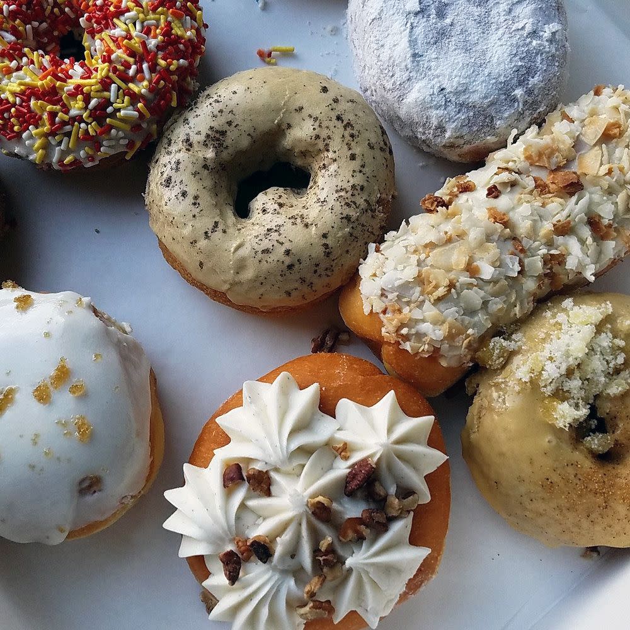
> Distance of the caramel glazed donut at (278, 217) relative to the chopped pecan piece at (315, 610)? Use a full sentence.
The estimated distance from the caramel glazed donut at (278, 217) to the chopped pecan piece at (315, 610) is 146 mm.
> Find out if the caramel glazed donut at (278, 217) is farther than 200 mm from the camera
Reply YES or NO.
YES
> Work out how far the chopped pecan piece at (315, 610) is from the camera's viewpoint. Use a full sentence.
The chopped pecan piece at (315, 610) lies at roughly 343 mm from the camera.
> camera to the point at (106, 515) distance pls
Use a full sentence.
In camera coordinates, the point at (106, 515) has a depth of 368 mm.
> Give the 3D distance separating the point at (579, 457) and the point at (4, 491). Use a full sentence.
distance from the point at (579, 457) to the point at (4, 491) is roughly 206 mm
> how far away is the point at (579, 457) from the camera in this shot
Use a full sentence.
The scene depth at the point at (579, 457) is 360 mm.
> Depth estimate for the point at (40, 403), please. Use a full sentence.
The point at (40, 403) sits 351 mm from the camera.
